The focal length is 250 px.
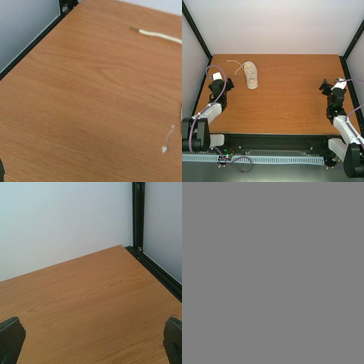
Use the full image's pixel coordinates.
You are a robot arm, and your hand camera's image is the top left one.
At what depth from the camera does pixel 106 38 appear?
0.398 m

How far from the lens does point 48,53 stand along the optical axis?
0.372 metres

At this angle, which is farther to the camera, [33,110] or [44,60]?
[44,60]

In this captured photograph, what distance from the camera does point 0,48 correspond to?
0.403 metres

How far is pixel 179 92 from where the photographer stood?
0.319 meters

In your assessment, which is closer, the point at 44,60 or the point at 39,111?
the point at 39,111

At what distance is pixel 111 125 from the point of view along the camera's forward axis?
0.937ft

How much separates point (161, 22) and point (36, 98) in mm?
264

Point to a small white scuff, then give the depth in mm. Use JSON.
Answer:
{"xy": [165, 149], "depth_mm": 263}

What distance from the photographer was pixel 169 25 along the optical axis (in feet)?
1.409

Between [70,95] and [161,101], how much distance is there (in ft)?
0.379

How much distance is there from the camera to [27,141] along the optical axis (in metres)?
0.272

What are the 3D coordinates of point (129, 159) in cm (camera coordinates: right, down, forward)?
(4.0, 7.2, 25.6)

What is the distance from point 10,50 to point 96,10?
0.171m

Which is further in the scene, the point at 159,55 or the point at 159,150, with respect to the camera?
the point at 159,55

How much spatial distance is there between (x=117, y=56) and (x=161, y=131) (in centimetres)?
13.8

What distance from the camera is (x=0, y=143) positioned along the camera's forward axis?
0.272 m

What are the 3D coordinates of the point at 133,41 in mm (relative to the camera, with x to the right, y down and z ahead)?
(69, -80, 394)
